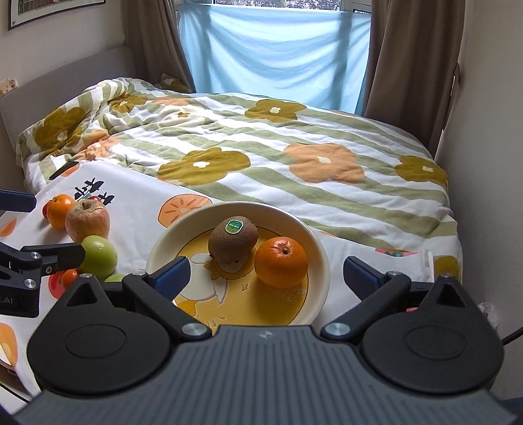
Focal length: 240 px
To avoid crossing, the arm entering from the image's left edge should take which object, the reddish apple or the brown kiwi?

The reddish apple.

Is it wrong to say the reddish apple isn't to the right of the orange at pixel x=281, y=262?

No.

